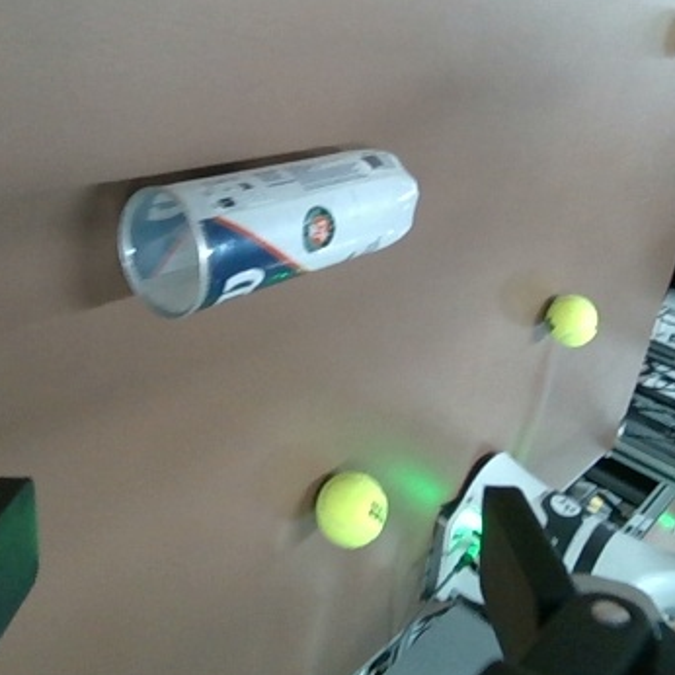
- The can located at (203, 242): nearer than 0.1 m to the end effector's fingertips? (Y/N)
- N
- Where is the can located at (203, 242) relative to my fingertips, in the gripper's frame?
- left: 0.045 m, then up: 0.039 m, then forward: 0.248 m
